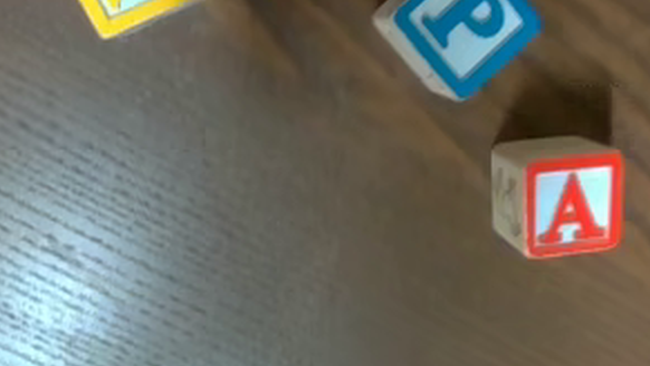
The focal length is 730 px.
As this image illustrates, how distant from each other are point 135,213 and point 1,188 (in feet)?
0.127

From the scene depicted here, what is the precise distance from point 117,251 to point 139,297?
1.7cm

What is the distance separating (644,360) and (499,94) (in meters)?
0.114

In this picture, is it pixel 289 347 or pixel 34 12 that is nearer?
pixel 34 12

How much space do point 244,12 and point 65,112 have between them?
0.193ft

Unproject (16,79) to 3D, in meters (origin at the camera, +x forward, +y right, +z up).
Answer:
(0.212, -0.087, 0.029)

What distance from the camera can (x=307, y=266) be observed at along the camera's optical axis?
23.2 cm

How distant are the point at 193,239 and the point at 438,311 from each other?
84 millimetres

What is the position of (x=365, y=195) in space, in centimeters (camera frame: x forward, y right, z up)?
(23.0, 1.3, -0.4)

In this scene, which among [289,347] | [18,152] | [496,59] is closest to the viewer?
[496,59]

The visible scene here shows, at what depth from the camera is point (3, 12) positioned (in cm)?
20.8

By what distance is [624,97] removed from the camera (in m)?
0.232

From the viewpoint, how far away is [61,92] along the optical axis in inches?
8.41

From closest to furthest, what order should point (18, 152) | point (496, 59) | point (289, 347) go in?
point (496, 59)
point (18, 152)
point (289, 347)

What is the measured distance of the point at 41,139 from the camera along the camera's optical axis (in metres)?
0.216

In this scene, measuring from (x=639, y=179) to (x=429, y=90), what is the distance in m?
0.079

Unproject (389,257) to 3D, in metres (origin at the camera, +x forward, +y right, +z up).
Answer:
(0.235, 0.021, -0.025)

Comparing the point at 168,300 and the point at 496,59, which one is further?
the point at 168,300

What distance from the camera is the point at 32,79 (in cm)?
21.2

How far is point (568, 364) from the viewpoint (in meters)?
0.250

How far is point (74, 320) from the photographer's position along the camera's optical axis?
0.748ft

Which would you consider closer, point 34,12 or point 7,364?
point 34,12

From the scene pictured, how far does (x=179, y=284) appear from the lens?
229mm
